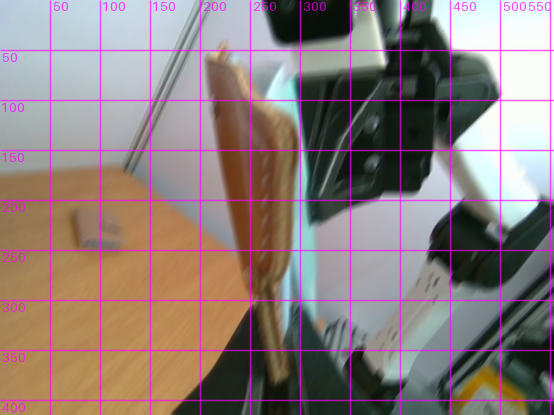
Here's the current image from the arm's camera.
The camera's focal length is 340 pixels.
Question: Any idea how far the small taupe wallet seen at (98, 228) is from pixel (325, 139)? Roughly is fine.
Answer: 622 mm.

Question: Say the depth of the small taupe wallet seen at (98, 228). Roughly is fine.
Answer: 647 mm.

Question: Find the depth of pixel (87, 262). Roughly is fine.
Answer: 586 mm.

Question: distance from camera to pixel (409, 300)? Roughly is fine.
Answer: 494 mm.

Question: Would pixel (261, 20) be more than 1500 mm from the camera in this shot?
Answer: Nope.

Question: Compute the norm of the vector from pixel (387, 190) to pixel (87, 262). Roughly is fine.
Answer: 562 mm.

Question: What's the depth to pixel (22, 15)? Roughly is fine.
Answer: 532 mm.

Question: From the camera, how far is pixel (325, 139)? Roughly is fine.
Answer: 145 mm.

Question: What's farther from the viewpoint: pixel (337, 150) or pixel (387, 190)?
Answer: Pixel (387, 190).

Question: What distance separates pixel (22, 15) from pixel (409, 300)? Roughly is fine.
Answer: 740 mm.

